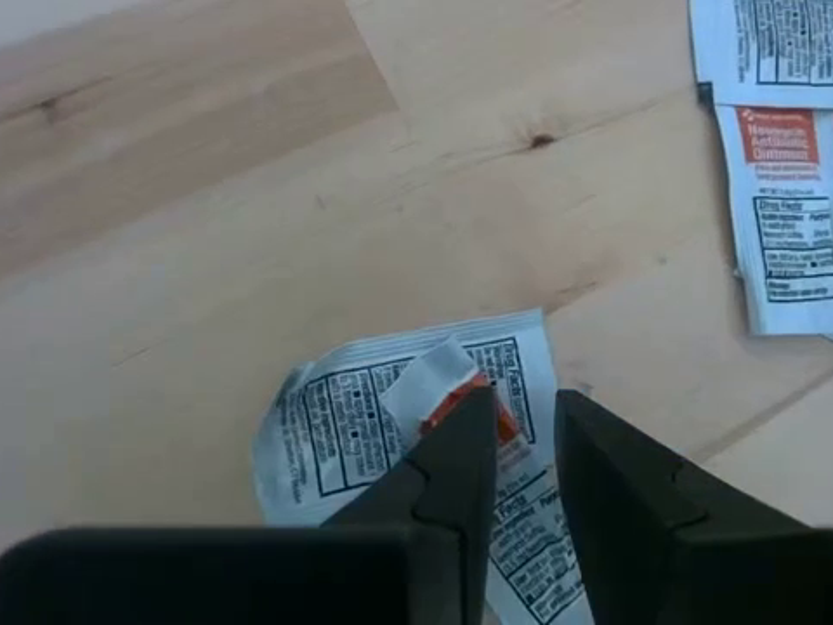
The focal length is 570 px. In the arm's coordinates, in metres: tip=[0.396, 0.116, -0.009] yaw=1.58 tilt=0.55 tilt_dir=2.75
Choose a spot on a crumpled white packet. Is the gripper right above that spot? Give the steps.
Crumpled white packet: pixel (370, 426)
Spot straight below the gripper: (523, 409)
Offset right in the picture ~ -0.029 m
Offset up in the picture ~ -0.003 m
Picture right, in the arm's axes = (cos(yaw), sin(yaw)) = (cos(1.58), sin(1.58)) = (-0.009, 1.000)
Picture up, in the arm's axes = (-sin(yaw), cos(yaw)) = (-1.000, -0.009)
Move = offset right * picture right + offset up * picture up = -0.029 * (-0.009, 1.000) + (-0.003) * (-1.000, -0.009) = (0.003, -0.029) m
New position = tip + move = (0.396, 0.116) + (0.003, -0.029) = (0.399, 0.087) m
Distance to move = sqrt(0.003**2 + (-0.029)**2) = 0.029 m
Lined up (within 0.02 m)? 0.029 >= 0.02, so no
